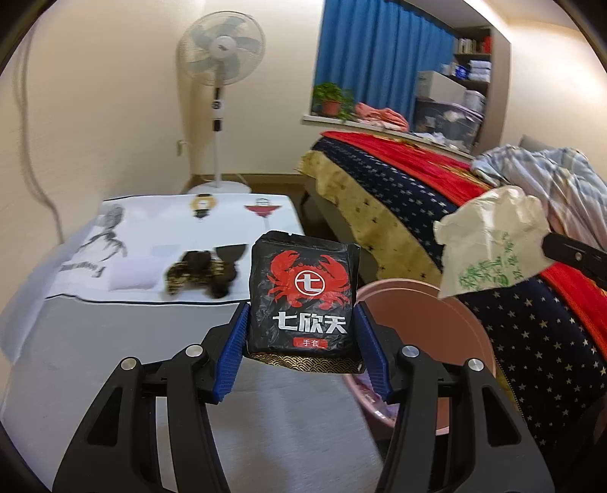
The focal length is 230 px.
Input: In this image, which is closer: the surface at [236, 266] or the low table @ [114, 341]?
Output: low table @ [114, 341]
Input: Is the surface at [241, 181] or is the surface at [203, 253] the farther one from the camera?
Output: surface at [241, 181]
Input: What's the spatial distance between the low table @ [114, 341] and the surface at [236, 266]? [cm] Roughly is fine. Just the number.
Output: 21
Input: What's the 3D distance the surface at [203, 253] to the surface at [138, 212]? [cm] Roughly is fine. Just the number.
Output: 29
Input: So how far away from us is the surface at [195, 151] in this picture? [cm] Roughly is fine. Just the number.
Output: 131
